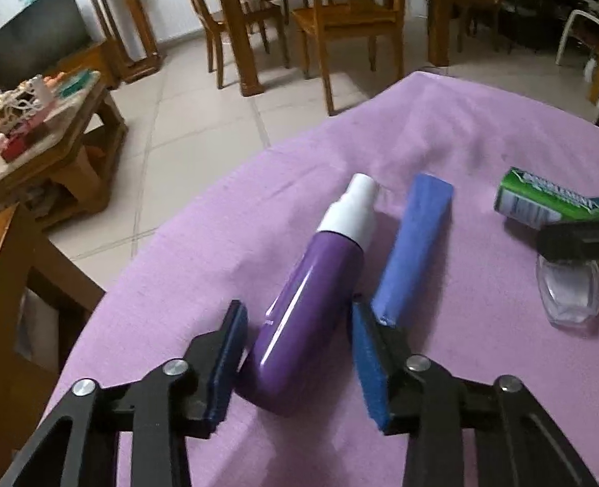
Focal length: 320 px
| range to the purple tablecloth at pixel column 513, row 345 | 4 inches. |
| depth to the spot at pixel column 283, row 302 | 4 inches. |
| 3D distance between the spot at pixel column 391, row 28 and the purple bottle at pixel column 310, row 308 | 59 inches. |
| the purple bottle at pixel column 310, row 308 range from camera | 4 inches. |
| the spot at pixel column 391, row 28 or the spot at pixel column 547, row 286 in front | The spot at pixel column 547, row 286. |
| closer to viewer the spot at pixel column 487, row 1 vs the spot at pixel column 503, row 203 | The spot at pixel column 503, row 203. |
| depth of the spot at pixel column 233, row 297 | 5 inches. |
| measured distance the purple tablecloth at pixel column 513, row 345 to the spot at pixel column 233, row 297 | 5 inches. |
